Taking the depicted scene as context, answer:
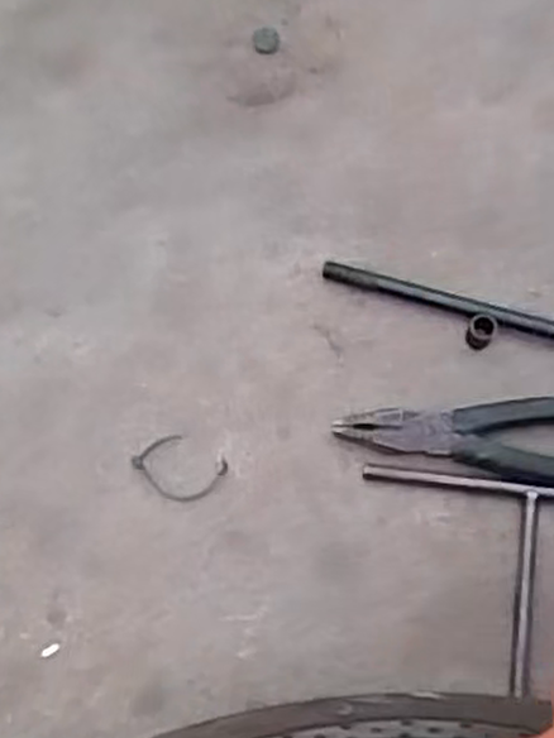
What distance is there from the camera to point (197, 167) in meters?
0.632

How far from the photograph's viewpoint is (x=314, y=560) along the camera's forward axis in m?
0.560

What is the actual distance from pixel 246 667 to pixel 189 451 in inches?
4.98

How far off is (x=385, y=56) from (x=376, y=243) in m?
0.139

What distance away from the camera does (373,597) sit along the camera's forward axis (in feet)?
1.818

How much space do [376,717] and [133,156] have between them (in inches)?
14.88

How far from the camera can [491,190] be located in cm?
62.6

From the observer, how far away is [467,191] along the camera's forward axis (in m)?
0.625

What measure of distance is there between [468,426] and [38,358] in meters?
0.260

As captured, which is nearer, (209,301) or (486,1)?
(209,301)

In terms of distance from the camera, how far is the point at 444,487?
1.852 ft

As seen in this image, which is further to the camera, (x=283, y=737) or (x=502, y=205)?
(x=502, y=205)

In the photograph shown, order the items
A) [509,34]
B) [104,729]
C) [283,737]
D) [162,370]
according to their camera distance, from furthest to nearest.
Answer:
1. [509,34]
2. [162,370]
3. [104,729]
4. [283,737]

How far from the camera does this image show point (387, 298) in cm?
59.9

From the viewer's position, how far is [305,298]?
1.982ft

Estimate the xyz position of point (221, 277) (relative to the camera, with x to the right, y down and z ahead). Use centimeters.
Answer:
(-3.4, -5.7, 61.2)

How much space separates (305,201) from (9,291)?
7.51 inches

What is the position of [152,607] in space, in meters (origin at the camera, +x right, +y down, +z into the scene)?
(-0.069, 0.134, 0.551)

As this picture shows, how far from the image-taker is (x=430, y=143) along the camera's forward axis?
641 mm

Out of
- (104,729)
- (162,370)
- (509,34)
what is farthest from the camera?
(509,34)

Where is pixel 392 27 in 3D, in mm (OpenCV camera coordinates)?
(79, -233, 659)

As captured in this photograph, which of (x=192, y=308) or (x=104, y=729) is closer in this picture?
(x=104, y=729)

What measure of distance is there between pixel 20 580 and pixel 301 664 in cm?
16.4
